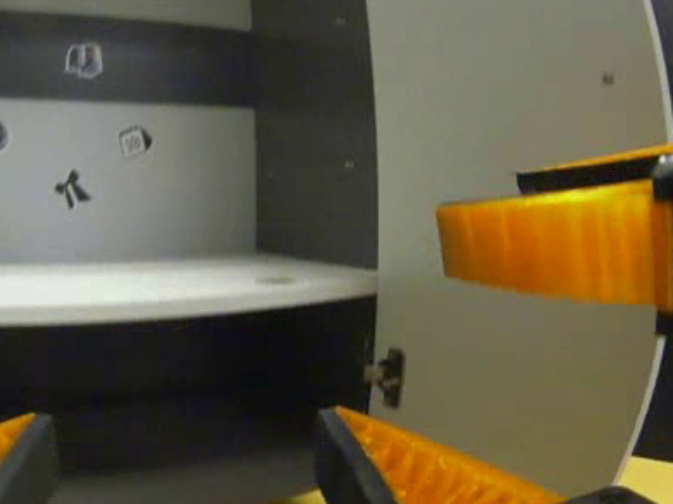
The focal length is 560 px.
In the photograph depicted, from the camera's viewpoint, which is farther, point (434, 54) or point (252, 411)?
point (252, 411)

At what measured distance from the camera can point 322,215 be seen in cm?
58.1

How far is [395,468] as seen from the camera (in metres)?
0.128

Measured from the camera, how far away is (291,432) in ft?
2.027

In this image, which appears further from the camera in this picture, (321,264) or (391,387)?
(321,264)

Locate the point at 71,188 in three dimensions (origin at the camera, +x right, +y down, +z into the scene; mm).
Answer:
(-302, -78, 574)

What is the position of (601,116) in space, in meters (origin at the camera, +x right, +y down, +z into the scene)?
(0.166, -0.082, 0.300)

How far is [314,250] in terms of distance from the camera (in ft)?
1.970

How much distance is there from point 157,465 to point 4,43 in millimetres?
563

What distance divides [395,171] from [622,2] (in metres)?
0.245

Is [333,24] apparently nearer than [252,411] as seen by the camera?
Yes

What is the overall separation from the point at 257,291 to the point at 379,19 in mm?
287

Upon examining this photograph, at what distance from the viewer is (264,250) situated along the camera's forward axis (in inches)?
27.80

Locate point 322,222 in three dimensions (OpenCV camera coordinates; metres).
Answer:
(-0.014, -0.035, 0.582)

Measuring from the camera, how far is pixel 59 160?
0.561 meters

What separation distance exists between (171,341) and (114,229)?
0.571 feet

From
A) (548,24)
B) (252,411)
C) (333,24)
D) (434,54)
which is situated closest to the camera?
(548,24)

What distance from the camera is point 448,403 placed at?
41.9 centimetres

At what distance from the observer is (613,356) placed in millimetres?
306

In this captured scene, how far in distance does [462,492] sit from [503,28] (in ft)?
1.114

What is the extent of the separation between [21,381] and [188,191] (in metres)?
0.336

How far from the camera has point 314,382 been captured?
0.583m

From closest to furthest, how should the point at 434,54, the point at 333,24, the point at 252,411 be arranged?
the point at 434,54, the point at 333,24, the point at 252,411
